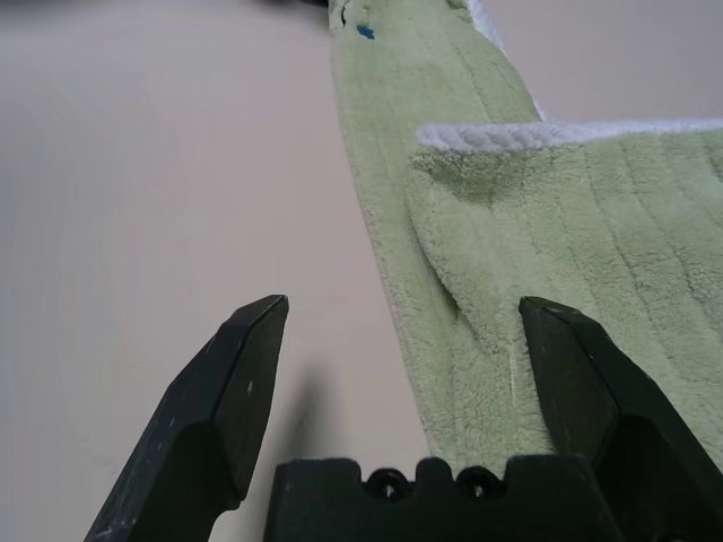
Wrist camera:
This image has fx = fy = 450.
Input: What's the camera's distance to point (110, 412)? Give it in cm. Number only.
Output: 13.0
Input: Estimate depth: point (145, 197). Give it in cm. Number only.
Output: 18.1
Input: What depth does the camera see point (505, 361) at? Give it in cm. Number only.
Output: 12.6
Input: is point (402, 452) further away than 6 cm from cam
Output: yes
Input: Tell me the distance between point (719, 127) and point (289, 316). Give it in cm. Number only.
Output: 16.0
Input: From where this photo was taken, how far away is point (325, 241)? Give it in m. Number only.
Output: 0.178
